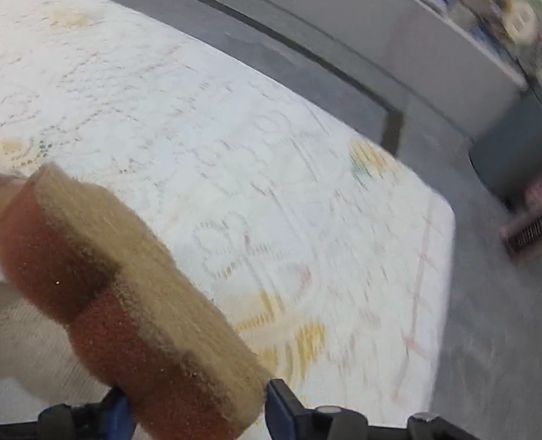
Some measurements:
Looking at this photo, is the spot at [52, 356] farther from the camera than the spot at [437, 139]? Return a boolean.
false

How much more distant than the spot at [445, 370] is the spot at [514, 14]? No need to be exact.
42 centimeters

Is the spot at [45, 217] at less than 22 centimeters from the camera? Return a boolean.
true

Which object, the spot at [382, 189] or the spot at [537, 191], has more distance to the camera?
the spot at [537, 191]

